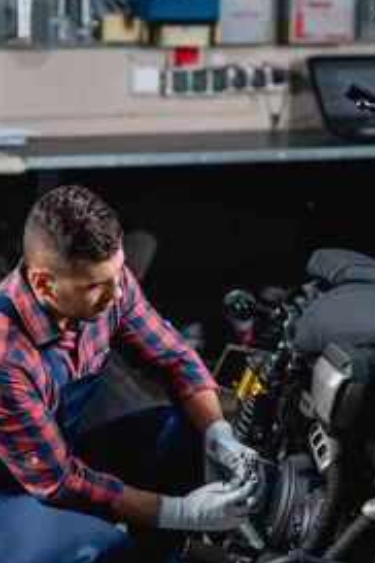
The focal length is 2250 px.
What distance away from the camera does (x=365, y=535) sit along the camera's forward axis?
4.13m

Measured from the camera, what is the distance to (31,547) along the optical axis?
4.16m

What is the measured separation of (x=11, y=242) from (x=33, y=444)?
8.86 feet

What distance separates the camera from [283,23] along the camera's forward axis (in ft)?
23.7

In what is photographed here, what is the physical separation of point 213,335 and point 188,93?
0.78 meters

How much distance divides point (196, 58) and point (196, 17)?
189 millimetres

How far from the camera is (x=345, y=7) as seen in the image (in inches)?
285

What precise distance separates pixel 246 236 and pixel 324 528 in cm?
309

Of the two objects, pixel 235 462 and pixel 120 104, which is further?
pixel 120 104

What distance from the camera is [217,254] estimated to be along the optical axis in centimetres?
726

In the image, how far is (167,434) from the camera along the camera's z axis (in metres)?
4.51

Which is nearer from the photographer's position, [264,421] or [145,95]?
[264,421]

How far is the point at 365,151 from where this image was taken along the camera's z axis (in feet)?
22.1

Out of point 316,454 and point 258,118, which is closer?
point 316,454

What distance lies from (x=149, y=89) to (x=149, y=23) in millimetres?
226

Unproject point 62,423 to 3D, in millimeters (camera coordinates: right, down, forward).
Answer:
(-241, 275, 4368)

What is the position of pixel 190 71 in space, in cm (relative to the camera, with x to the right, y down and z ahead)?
(1, -66, 709)

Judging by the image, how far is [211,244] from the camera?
7.24 metres

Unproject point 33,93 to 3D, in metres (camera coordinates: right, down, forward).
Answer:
(-0.47, -0.57, 6.92)

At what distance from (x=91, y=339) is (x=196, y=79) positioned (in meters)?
2.88

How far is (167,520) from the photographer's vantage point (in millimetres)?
4181
